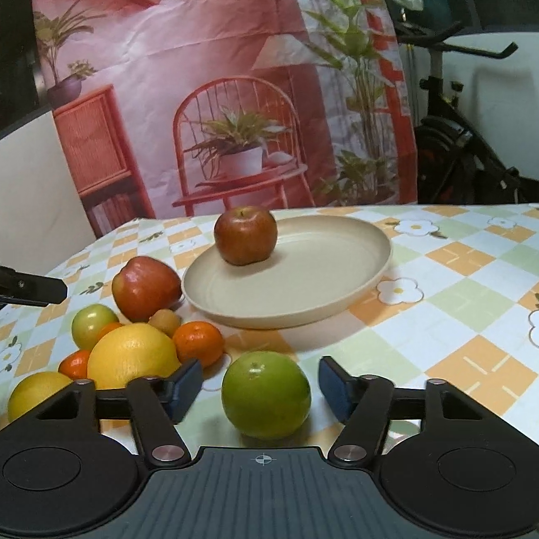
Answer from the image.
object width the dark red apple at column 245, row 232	65 millimetres
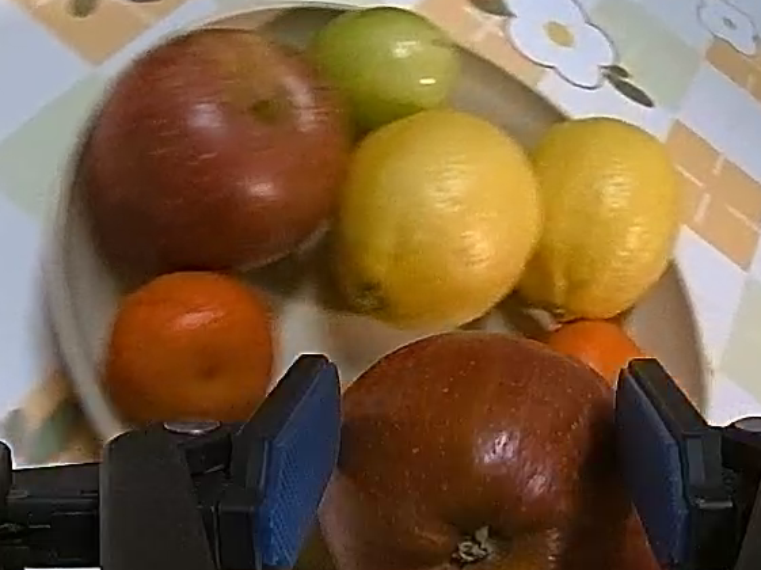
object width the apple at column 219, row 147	67 millimetres
